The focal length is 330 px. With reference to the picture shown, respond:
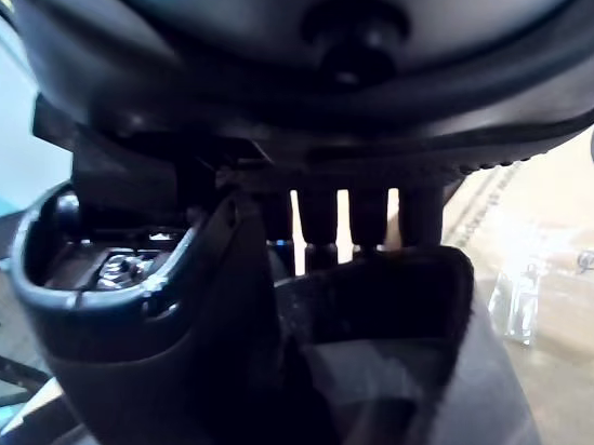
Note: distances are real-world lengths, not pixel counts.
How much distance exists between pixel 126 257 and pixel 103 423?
0.03 metres

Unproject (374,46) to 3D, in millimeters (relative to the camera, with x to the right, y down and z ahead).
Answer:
(12, -26, 49)

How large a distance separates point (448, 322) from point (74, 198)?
3.51 inches

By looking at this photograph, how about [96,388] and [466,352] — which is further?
[466,352]

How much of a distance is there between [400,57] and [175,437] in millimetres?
74

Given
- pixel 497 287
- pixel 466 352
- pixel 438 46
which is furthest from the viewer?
pixel 497 287

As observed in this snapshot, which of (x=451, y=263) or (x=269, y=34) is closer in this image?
(x=269, y=34)

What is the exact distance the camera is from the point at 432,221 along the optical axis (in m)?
0.09

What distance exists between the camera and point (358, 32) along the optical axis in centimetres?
4.8

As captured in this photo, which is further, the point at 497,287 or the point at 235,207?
the point at 497,287

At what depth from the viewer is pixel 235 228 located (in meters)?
0.06

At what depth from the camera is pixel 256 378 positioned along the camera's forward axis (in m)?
0.07

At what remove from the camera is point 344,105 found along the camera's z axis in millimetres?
55

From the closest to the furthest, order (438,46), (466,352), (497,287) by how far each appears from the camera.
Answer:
(438,46) → (466,352) → (497,287)

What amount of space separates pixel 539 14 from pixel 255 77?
42mm

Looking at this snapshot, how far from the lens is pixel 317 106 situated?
0.06m

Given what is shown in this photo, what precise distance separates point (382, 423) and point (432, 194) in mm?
64

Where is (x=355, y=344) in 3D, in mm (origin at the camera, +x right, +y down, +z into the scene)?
(17, 35, 91)

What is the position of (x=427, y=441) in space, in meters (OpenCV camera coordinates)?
(0.028, 0.046, 0.066)

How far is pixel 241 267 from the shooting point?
6.4 cm

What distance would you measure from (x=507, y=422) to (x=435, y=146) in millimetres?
62

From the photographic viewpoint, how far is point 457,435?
6.5 centimetres

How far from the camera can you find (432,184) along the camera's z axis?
0.257 ft
